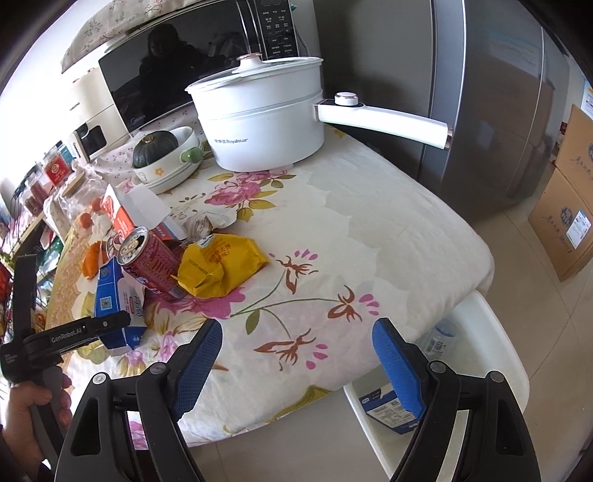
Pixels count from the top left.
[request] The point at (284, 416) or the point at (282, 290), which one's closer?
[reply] The point at (282, 290)
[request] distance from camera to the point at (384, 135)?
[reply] 0.498 m
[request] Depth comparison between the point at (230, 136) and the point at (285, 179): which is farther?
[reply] The point at (285, 179)
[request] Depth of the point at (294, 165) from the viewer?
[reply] 0.368 m
